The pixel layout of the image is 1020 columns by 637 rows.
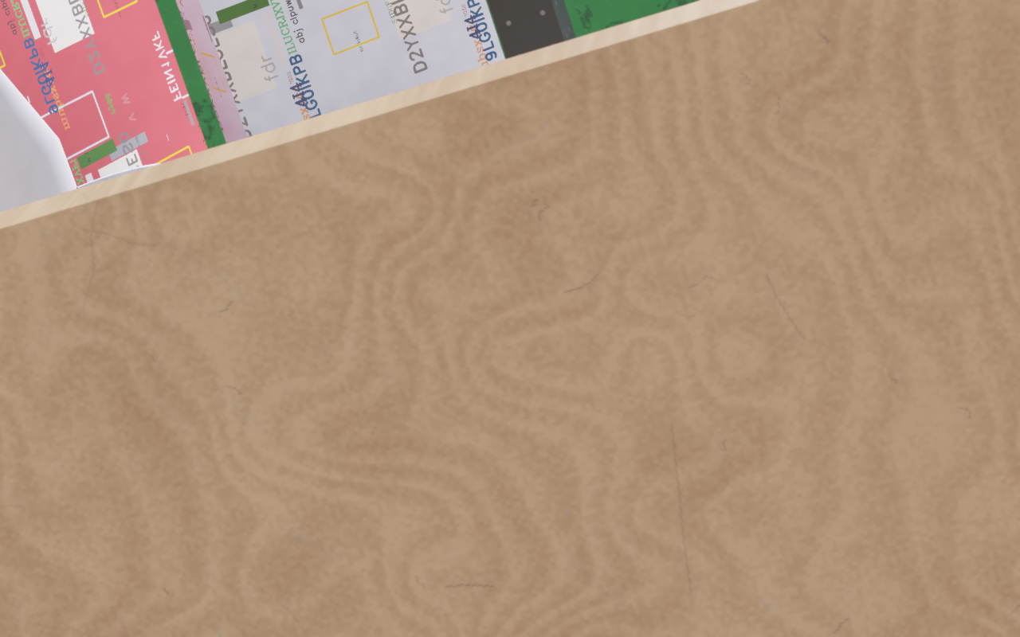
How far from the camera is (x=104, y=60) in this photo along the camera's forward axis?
1.816 meters

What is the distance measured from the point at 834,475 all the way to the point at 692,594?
43mm

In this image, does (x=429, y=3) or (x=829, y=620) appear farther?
(x=429, y=3)

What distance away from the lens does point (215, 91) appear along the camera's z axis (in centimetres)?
172.4

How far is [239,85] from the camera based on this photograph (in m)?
1.690

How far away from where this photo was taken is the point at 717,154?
677 millimetres

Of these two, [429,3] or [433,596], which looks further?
[429,3]

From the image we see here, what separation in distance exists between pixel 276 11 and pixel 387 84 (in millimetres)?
75

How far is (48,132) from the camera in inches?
55.26

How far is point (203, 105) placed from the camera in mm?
4988

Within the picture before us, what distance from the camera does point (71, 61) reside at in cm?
179.6

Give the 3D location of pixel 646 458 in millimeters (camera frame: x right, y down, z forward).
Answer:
(30, 31, 698)

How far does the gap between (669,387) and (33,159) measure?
743 mm

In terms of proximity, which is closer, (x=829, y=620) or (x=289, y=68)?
(x=829, y=620)

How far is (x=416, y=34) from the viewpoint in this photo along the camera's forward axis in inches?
67.69

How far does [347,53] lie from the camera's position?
1.708m

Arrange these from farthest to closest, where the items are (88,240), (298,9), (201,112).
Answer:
(201,112) > (298,9) > (88,240)

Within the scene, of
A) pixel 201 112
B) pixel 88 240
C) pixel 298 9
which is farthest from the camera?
pixel 201 112

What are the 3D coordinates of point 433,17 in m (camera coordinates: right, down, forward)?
(-0.042, -0.165, 1.721)

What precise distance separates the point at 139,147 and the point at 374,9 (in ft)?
0.656

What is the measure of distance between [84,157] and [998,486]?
116.6 centimetres

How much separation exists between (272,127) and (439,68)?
0.099 meters

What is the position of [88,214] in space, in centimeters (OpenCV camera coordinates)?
(-9.3, -2.3, 69.2)
